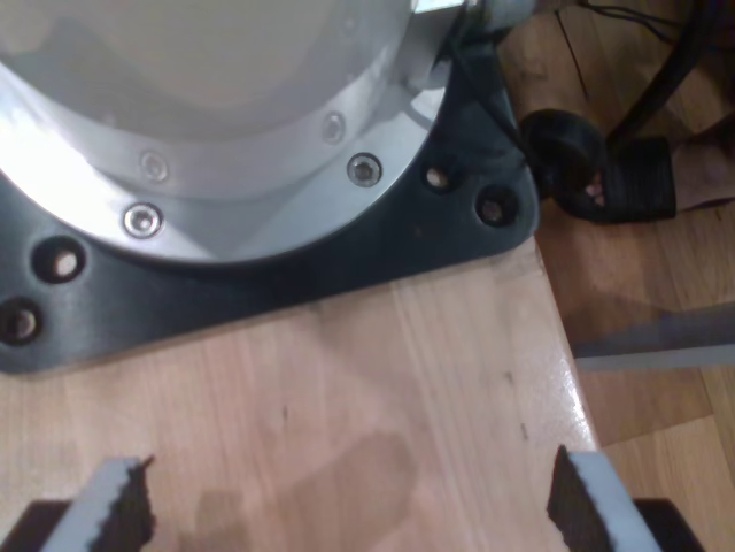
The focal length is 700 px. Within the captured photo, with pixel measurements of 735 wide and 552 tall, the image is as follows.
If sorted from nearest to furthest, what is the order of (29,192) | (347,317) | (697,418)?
(29,192) → (347,317) → (697,418)

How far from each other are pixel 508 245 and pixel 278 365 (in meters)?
0.07

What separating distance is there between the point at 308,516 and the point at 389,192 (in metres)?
0.08

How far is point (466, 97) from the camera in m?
0.18

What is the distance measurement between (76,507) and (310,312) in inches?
3.29

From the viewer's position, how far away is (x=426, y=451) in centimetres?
18.3

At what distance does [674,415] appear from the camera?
3.070ft

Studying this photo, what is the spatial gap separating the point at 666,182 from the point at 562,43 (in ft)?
0.81

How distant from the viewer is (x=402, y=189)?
171mm

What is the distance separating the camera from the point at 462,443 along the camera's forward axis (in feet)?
0.60

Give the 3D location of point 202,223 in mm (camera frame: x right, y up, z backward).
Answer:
(-34, 12, -145)

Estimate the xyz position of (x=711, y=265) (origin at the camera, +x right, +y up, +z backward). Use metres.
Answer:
(0.471, 0.022, -0.973)

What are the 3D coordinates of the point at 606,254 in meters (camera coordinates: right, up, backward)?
(0.322, 0.036, -0.951)

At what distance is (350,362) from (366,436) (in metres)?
0.02

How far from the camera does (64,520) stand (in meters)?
0.11

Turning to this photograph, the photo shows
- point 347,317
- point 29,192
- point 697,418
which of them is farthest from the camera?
point 697,418

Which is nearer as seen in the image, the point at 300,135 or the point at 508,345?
the point at 300,135

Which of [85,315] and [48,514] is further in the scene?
[85,315]

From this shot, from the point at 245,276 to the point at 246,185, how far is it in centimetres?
4.3

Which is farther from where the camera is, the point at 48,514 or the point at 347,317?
the point at 347,317

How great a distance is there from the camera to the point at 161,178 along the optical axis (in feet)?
0.38

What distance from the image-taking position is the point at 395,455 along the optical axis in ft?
0.59

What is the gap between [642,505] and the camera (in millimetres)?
118
